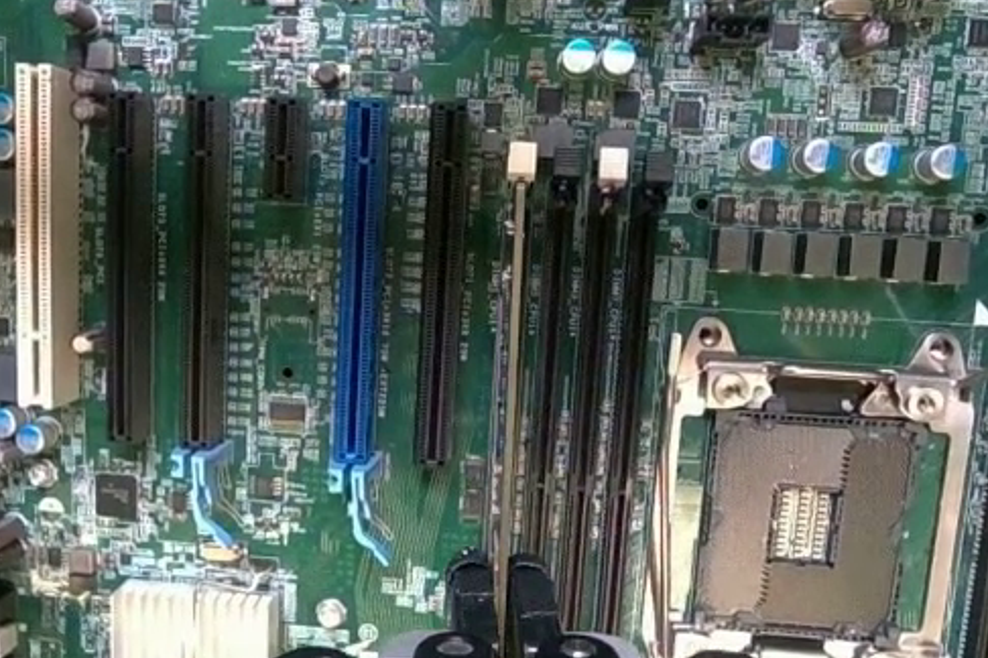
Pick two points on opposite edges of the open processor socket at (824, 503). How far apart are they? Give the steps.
Real size ≈ 7.6 cm
Endpoints: (657, 486), (961, 517)
Size in the image = √((961 - 657)² + (517 - 486)²) = 306 px
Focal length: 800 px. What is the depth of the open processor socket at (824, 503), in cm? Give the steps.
Distance from the camera = focal length · real size / size in the image = 800 · 7.6 / 306 = 19.9 cm
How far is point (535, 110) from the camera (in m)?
0.198
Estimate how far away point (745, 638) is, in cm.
20.7
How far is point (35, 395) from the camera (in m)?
0.203
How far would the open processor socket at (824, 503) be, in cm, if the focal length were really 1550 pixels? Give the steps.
Distance from the camera = focal length · real size / size in the image = 1550 · 7.6 / 306 = 38.5 cm
